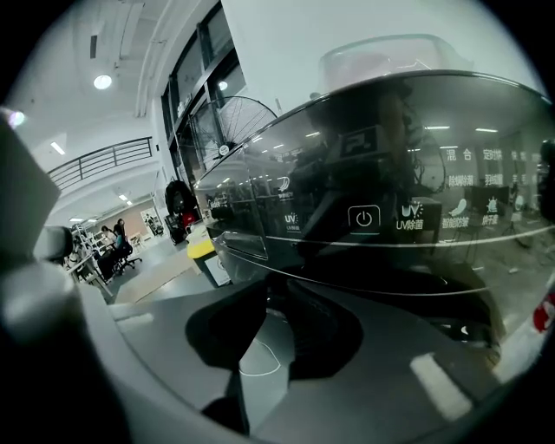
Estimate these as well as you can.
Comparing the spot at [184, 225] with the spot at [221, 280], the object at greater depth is the spot at [184, 225].
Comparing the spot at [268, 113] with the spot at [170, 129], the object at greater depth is the spot at [170, 129].
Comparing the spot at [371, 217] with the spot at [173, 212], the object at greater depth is the spot at [173, 212].
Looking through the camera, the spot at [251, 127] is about 79.4 centimetres away.
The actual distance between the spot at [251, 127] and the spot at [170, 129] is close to 374.0 centimetres.
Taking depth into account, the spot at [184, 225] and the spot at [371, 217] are 322.0 centimetres apart.
